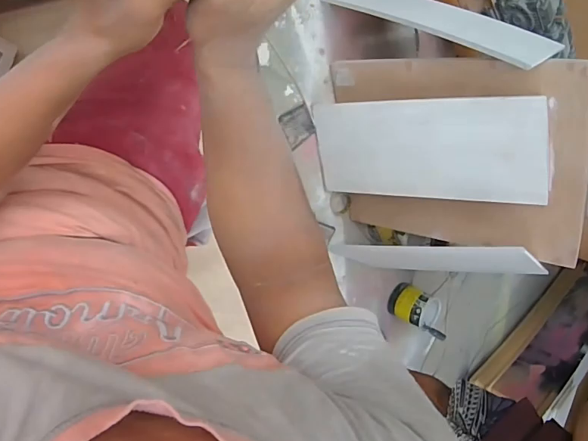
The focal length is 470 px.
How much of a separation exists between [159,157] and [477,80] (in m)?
1.016

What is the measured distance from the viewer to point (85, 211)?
14.67 inches

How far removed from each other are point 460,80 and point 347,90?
40.4 cm

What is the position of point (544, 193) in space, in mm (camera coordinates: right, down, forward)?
(725, -50, 1187)

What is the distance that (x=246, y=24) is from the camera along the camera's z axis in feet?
0.839

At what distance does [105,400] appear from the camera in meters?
0.188

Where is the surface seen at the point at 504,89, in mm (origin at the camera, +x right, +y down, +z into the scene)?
(617, -337, 1188)

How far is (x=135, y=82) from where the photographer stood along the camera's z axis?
19.19 inches

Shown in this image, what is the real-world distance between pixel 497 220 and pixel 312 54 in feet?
2.599

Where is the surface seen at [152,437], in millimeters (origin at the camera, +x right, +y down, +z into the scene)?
(-56, 97, 183)

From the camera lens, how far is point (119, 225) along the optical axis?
0.388 meters

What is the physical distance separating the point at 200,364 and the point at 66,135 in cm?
33.8

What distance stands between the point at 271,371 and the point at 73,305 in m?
0.139

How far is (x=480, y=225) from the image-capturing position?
1.433 metres

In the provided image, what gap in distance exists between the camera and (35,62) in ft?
0.821

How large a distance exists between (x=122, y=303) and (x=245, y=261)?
0.372 ft

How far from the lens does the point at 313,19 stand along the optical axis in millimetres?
1408

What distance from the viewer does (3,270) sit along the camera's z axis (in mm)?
270
